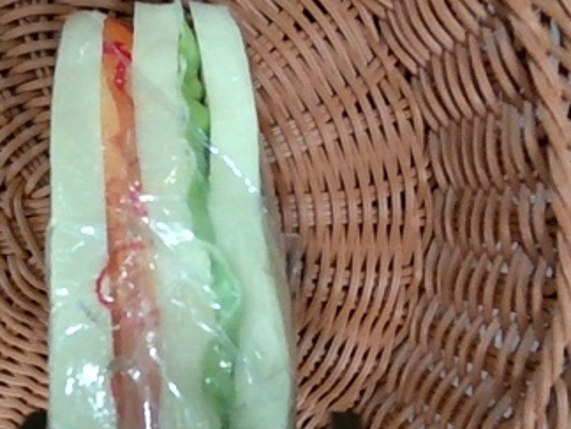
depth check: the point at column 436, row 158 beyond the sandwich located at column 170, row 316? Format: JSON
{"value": true}

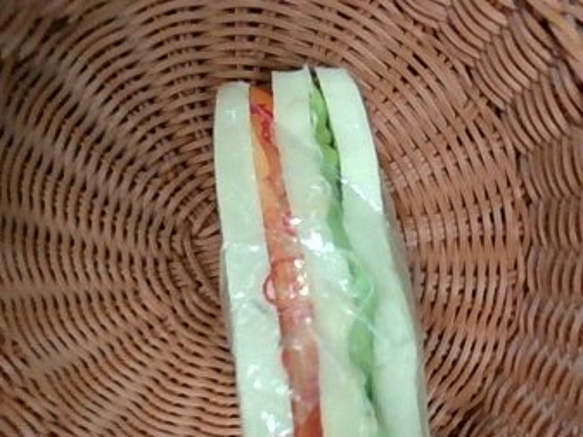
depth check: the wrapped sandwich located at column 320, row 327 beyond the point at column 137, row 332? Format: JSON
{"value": false}

